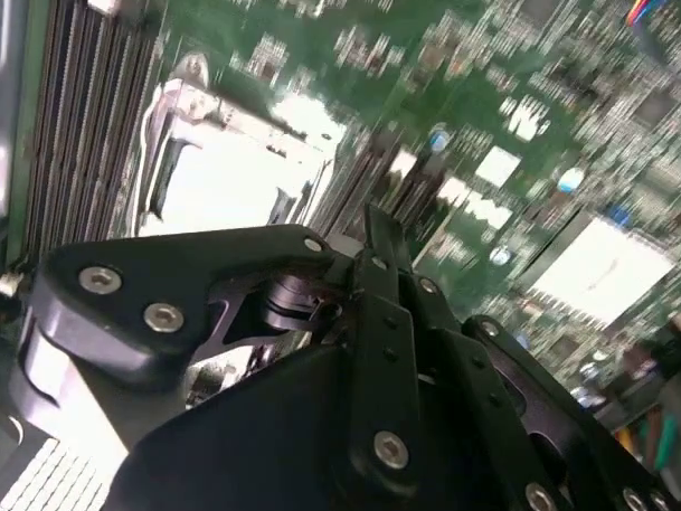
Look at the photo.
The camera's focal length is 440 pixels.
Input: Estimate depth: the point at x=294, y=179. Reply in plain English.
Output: 0.183 m, roughly.
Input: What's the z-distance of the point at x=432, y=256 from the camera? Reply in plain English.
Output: It's roughly 0.201 m from the lens.
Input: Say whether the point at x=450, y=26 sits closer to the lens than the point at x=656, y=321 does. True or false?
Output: True
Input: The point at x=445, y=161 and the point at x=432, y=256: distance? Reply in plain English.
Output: Around 0.047 m.
